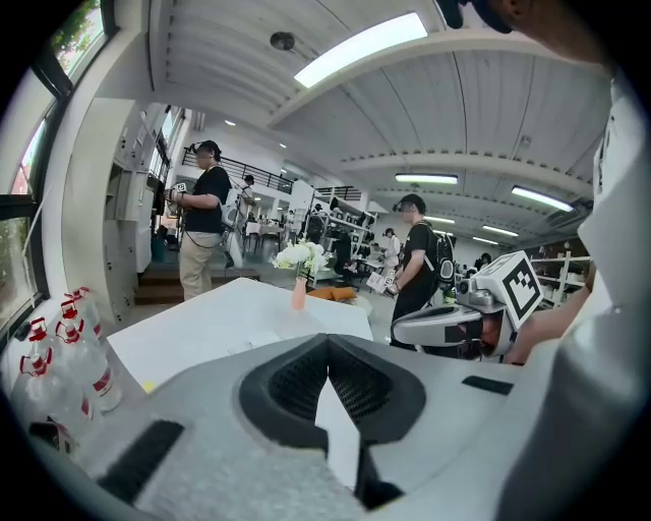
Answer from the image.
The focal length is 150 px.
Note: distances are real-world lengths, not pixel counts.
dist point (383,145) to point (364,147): 0.40 m.
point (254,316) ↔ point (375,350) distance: 0.55 m.
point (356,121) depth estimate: 1.91 m.
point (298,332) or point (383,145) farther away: Point (383,145).
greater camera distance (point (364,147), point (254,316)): Point (364,147).
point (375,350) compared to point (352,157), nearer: Point (375,350).
